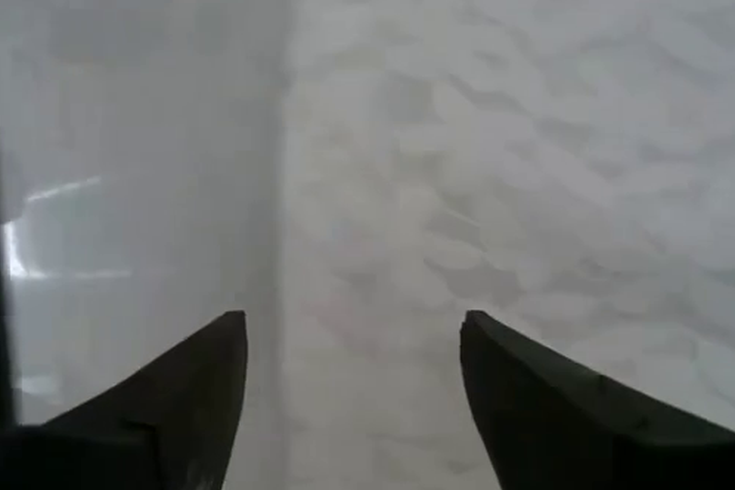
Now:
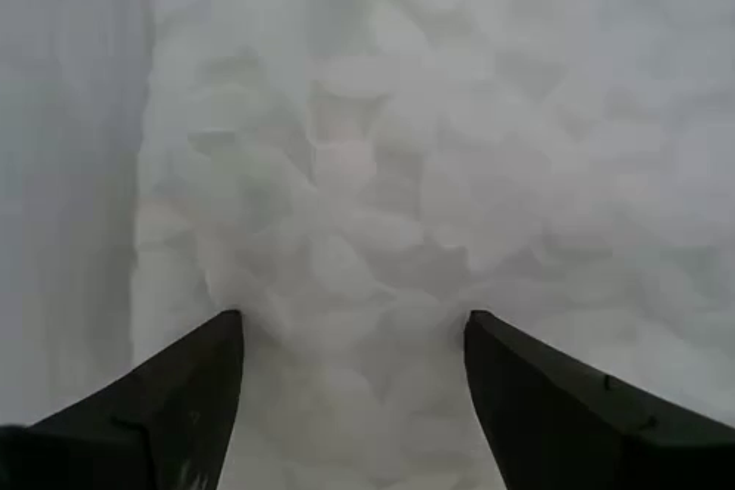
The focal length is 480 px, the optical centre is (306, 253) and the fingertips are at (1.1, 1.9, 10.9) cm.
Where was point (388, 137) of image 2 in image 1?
[451, 183]
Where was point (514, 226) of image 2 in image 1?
[562, 252]
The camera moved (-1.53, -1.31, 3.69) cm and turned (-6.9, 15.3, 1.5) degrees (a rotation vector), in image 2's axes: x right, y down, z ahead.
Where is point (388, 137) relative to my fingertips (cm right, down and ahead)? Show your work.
Same point in image 1: (451, 183)
Lens distortion: small
With the camera's turn undone = (451, 183) rotated by (6.9, -15.3, -1.5) degrees = (318, 125)
Parallax in x = 318 - 388 = -70 px
Pixels from centre = 318 - 306 = 12 px
Depth = (focal length × move right - pixels from centre × move ahead) / parallax = (480 × (-1.53) - 12 × 3.69) / (-70) = (-734.4 - 44.28) / (-70) = -778.68 / (-70) = 11.1 cm
Right of the camera = (x - centre x) × depth / focal length = (388 - 306) × 11.1 / 480 = 1.9 cm
Down from the camera = (y - centre y) × depth / focal length = (137 - 253) × 11.1 / 480 = -2.7 cm
Offset = (right, down, depth) - fingertips = (1.9, -2.7, 11.1) - (1.1, 1.9, 10.9) = (0.8, -4.6, 0.2) cm
Between the fingers? no
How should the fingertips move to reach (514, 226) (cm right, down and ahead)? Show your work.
Same point in image 1: (562, 252)
Lens distortion: small
With the camera's turn undone = (562, 252) rotated by (6.9, -15.3, -1.5) degrees = (415, 192)
Parallax in x = 415 - 514 = -99 px
Pixels from centre = 415 - 306 = 109 px
Depth = (focal length × move right - pixels from centre × move ahead) / parallax = (480 × (-1.53) - 109 × 3.69) / (-99) = (-734.4 - 402.21) / (-99) = -1136.61 / (-99) = 11.5 cm
Right of the camera = (x - centre x) × depth / focal length = (514 - 306) × 11.5 / 480 = 5.0 cm
Down from the camera = (y - centre y) × depth / focal length = (226 - 253) × 11.5 / 480 = -0.6 cm
Offset = (right, down, depth) - fingertips = (5.0, -0.6, 11.5) - (1.1, 1.9, 10.9) = (3.9, -2.5, 0.6) cm
Between the fingers? no
